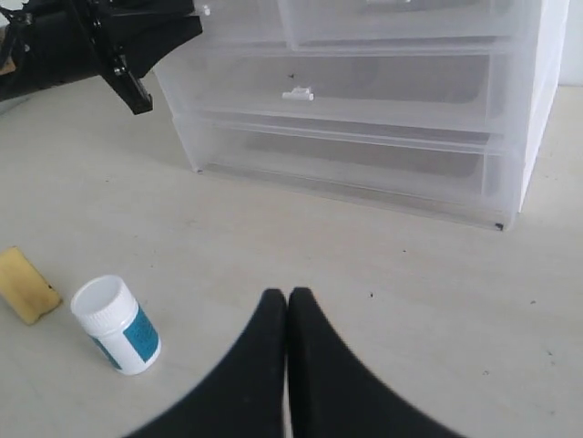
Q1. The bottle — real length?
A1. 3.0 inches

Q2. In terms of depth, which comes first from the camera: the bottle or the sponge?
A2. The bottle

